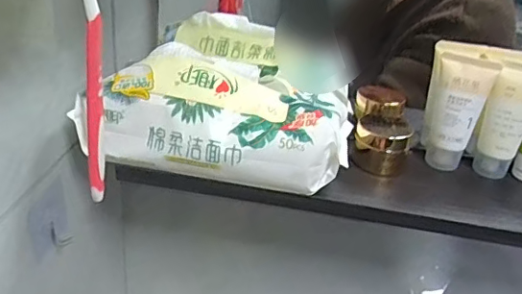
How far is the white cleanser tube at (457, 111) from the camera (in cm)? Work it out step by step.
Endpoints: (478, 57), (430, 166)
Physical size ≈ 11.0 cm
Size in the image = √((478 − 430)² + (166 − 57)²) = 119 px
Focal length ≈ 530 px
Depth = focal length × physical size ÷ size in the image = 530 × 11.0 ÷ 119 = 49.0 cm
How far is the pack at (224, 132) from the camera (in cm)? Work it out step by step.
Endpoints: (103, 83), (352, 127)
Physical size ≈ 22.0 cm
Size in the image = √((352 − 103)² + (127 − 83)²) = 253 px
Depth = focal length × physical size ÷ size in the image = 530 × 22.0 ÷ 253 = 46.1 cm
